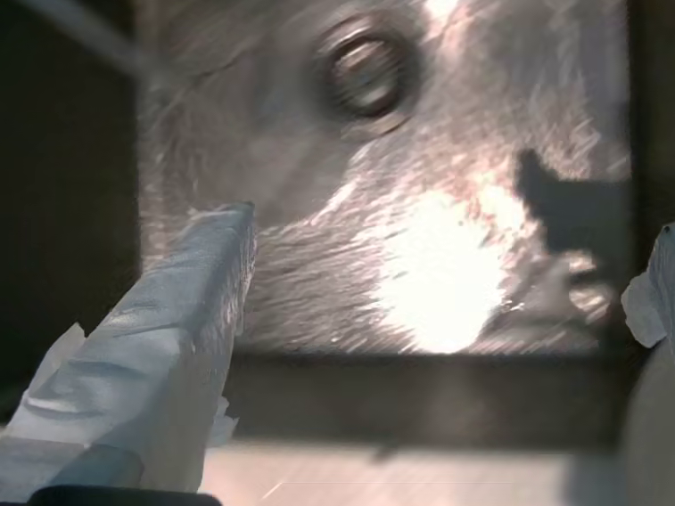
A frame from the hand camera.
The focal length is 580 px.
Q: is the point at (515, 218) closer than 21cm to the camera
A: No.
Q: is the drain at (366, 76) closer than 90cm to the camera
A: Yes.
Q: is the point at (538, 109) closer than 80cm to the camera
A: Yes.
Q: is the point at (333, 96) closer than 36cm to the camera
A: No.
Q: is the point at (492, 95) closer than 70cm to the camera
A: Yes.
